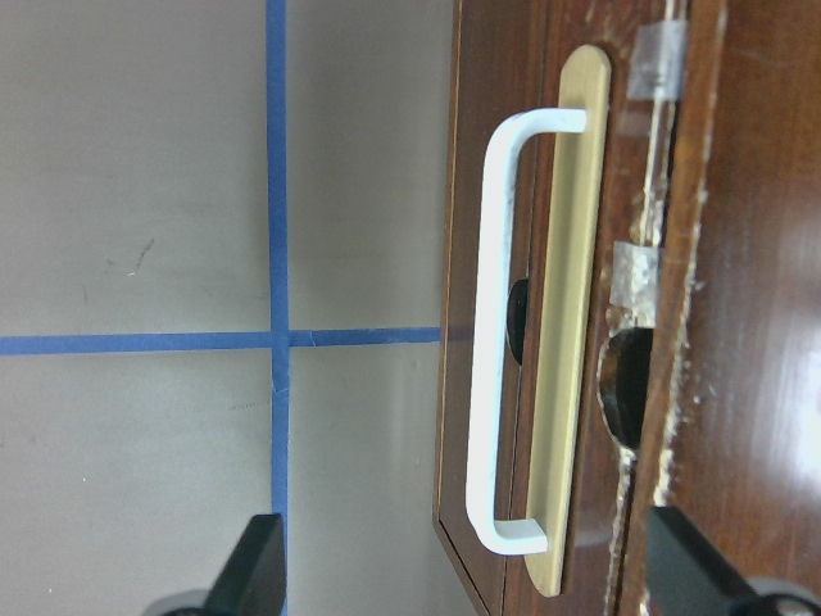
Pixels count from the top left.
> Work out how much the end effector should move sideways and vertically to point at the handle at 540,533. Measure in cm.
Before approaching the handle at 540,533, the arm must first move 3.7 cm right and 3.9 cm down.
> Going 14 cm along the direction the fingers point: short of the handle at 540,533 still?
nope
